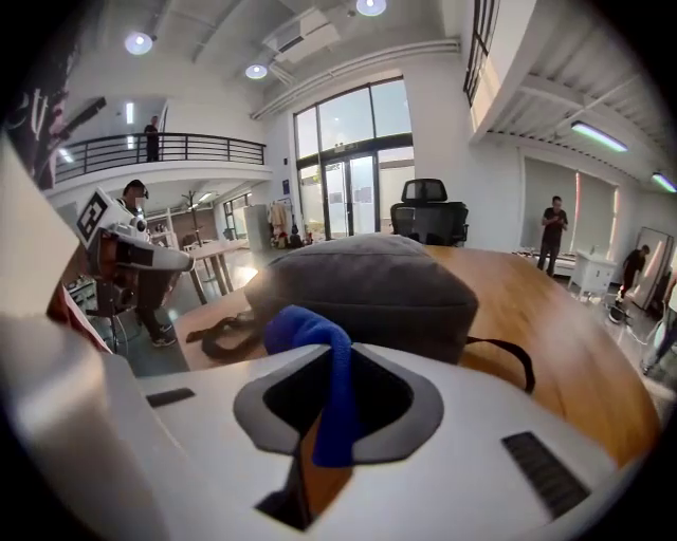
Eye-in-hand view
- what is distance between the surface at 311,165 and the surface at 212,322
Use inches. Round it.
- 206in
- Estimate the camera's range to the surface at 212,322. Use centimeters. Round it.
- 30cm
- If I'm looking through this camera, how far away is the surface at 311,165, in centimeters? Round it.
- 439cm
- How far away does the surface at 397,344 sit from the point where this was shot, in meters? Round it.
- 0.14m
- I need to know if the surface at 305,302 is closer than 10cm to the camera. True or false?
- False
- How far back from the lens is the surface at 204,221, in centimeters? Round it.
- 558cm
